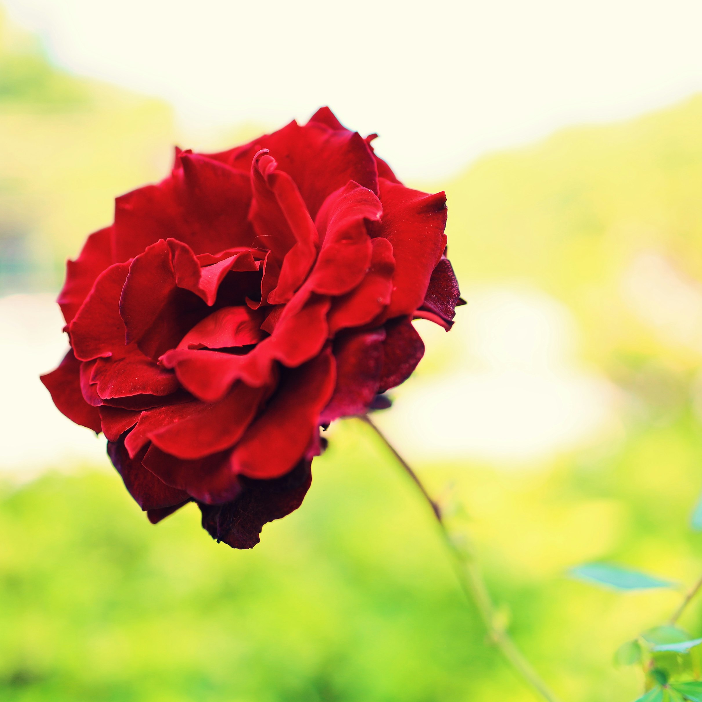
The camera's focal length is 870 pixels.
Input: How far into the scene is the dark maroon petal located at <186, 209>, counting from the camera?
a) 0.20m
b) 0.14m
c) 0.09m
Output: a
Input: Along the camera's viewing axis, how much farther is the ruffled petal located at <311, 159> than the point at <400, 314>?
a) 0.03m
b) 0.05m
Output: a
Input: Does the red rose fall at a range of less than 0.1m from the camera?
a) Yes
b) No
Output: b
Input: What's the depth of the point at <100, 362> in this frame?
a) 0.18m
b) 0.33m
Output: a
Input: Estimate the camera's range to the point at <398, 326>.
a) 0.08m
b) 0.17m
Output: b
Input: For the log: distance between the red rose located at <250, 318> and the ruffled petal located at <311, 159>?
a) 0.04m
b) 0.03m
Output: a
